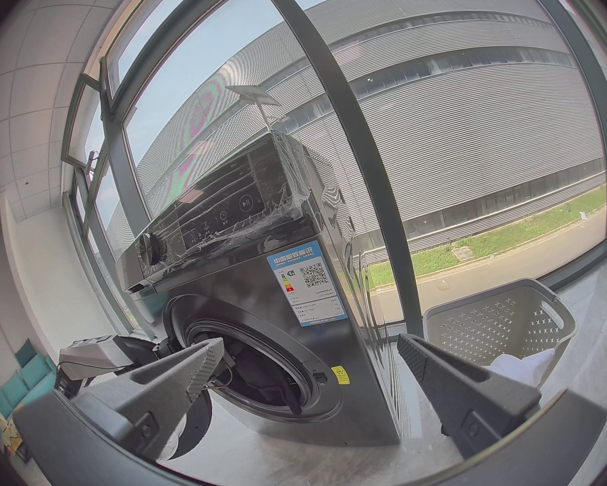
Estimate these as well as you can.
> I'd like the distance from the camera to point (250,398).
~42.4 cm
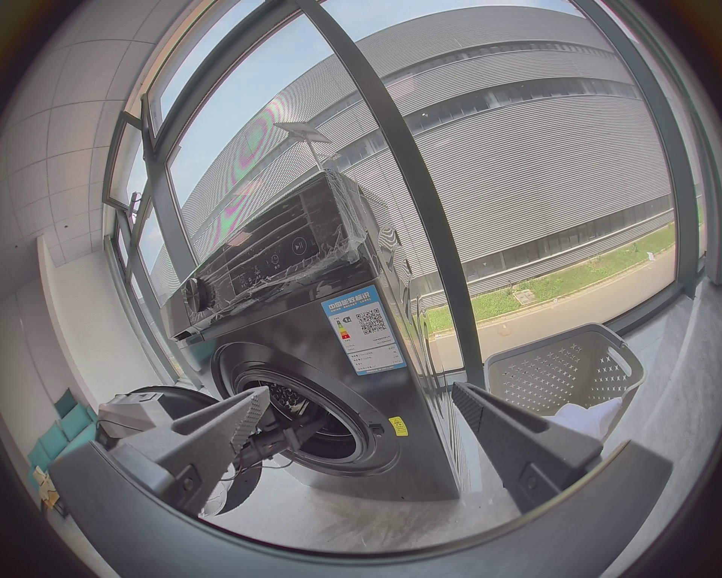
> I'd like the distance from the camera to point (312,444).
~44.2 cm
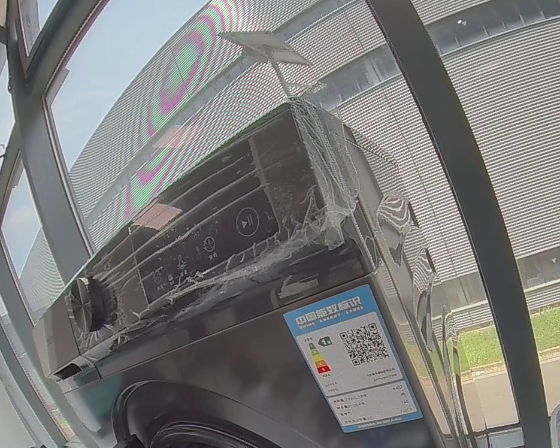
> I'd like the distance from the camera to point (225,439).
~28.5 cm
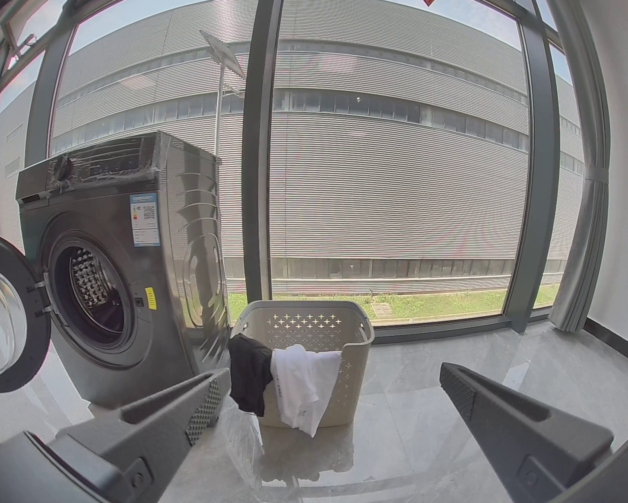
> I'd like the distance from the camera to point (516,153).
~84.2 cm
